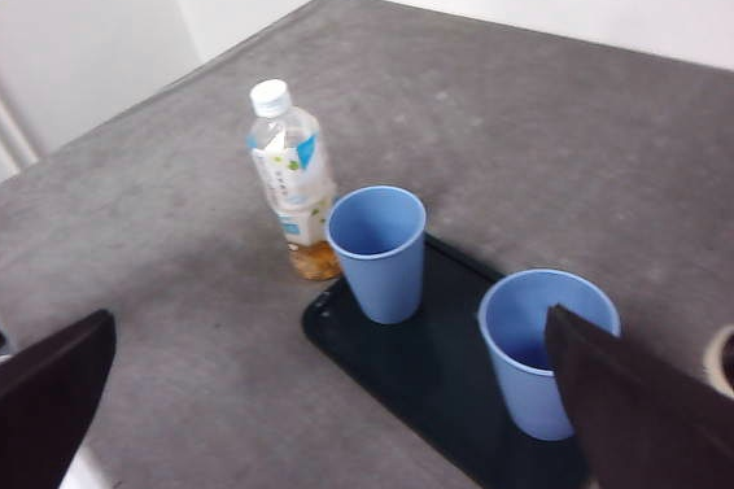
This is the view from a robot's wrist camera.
Q1. 0.6 inches: is the white cap wider than that?
A1. yep

